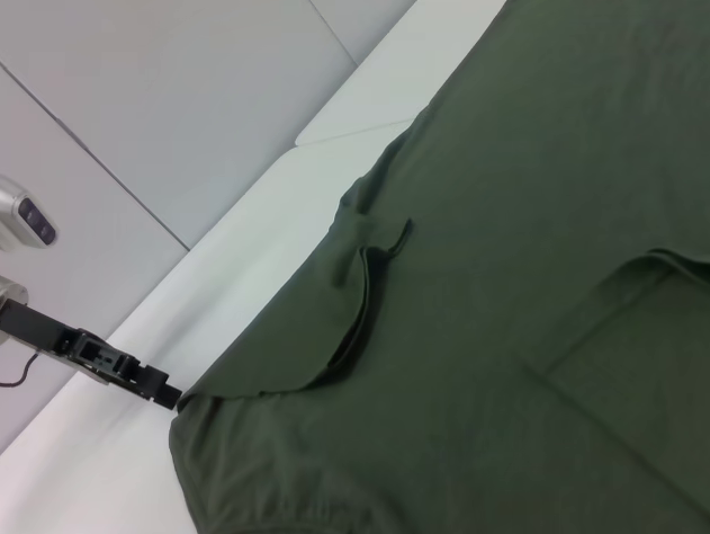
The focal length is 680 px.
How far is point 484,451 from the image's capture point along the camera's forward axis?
1.072ft

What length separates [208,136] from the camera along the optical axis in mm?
929

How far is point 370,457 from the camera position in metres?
0.376

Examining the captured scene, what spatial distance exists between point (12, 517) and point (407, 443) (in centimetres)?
47.4

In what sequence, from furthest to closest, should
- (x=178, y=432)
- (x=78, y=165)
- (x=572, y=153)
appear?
(x=78, y=165), (x=178, y=432), (x=572, y=153)

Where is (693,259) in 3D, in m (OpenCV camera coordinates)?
(0.155, -0.003, 0.315)

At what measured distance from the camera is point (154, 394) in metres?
0.584

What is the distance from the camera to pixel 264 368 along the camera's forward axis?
20.61 inches

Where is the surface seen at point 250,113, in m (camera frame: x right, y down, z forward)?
(-0.147, -0.216, 0.962)

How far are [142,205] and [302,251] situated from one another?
12.33 inches

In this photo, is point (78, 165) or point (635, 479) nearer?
point (635, 479)

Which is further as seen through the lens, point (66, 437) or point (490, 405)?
point (66, 437)

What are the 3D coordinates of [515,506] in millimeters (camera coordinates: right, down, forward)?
(69, 102, 293)

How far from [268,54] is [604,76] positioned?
0.573m

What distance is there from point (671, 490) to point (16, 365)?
0.761m

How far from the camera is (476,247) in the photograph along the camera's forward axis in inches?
18.12

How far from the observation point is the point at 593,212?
40.6 cm

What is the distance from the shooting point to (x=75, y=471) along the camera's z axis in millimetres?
635

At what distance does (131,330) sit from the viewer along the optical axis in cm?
82.9

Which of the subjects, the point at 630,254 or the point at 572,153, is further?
the point at 572,153

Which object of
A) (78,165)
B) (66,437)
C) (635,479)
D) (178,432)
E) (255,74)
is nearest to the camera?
(635,479)

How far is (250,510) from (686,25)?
448 millimetres

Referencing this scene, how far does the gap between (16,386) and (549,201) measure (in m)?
0.668
